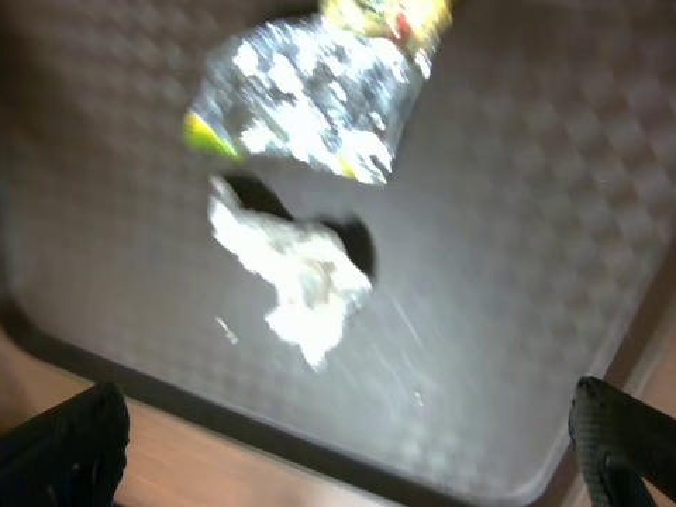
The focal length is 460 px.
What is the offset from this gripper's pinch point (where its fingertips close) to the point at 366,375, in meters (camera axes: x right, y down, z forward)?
(0.017, 0.037, 0.175)

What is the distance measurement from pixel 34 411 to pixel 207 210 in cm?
27.2

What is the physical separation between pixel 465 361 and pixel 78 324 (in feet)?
0.888

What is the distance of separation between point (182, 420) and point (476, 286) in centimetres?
22.2

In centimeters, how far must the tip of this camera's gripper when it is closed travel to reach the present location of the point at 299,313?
13.8

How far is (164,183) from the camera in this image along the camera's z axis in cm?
26.8

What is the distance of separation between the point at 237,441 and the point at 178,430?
5.7cm

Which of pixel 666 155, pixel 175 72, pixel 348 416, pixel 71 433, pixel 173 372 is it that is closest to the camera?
pixel 71 433

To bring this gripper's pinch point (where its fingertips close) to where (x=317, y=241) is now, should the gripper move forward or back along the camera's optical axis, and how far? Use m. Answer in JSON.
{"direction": "forward", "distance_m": 0.145}

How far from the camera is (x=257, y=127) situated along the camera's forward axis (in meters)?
0.220

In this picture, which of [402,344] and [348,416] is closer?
[402,344]

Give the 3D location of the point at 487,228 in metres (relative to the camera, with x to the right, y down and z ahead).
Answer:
(0.073, -0.012, 0.222)

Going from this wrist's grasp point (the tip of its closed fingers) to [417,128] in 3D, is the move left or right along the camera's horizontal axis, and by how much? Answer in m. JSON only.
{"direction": "right", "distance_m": 0.038}

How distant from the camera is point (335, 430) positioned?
0.954 ft

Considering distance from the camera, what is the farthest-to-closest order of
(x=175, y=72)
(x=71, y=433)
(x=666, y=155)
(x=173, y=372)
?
(x=173, y=372) > (x=175, y=72) > (x=666, y=155) > (x=71, y=433)

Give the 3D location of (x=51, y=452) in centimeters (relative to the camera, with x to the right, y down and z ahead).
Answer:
(-4.5, 3.2, 7.2)

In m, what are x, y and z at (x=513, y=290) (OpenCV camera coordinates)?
(0.088, 0.019, 0.228)

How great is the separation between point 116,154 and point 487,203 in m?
0.214

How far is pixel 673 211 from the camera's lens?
0.643 ft

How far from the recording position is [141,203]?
0.910 ft

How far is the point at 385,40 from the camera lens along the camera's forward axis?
195 millimetres

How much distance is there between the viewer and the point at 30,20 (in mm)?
259

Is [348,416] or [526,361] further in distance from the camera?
[348,416]

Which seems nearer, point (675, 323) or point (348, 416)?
point (675, 323)

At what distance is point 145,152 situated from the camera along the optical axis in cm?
26.5

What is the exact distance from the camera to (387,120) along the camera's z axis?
212mm

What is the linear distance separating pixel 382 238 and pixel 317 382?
10.4 cm
